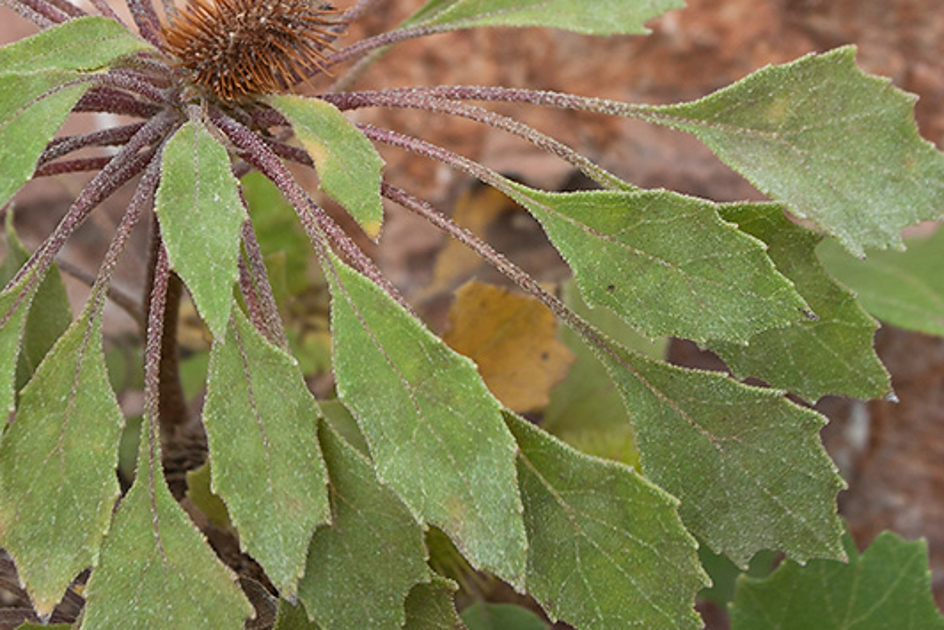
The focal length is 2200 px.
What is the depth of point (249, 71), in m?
0.275
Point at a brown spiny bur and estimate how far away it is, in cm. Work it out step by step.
Location: (254, 32)
Edge pixels: (171, 54), (338, 13)
Size in the image = √((338 - 171)² + (54 - 13)²) = 172 px
Real size ≈ 2.1 cm
Depth = focal length × real size / size in the image = 2200 × 2.1 / 172 = 26.9 cm
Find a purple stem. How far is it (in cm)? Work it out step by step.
Location: (476, 91)
Edge pixels: (327, 94), (639, 105)
Size in the image = √((639 - 327)² + (105 - 94)²) = 312 px
Real size ≈ 4.1 cm
Depth = focal length × real size / size in the image = 2200 × 4.1 / 312 = 28.9 cm
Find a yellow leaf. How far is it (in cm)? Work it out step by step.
Location: (508, 343)
Edge pixels: (464, 286), (547, 401)
Size in the image = √((547 - 464)² + (401 - 286)²) = 142 px
Real size ≈ 2.1 cm
Depth = focal length × real size / size in the image = 2200 × 2.1 / 142 = 32.5 cm
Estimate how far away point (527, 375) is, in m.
0.321
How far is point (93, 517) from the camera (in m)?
0.255
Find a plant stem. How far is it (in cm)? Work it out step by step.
Location: (472, 114)
Edge pixels: (320, 96), (629, 185)
Size in the image = √((629 - 320)² + (185 - 96)²) = 322 px
Real size ≈ 4.2 cm
Depth = focal length × real size / size in the image = 2200 × 4.2 / 322 = 28.7 cm
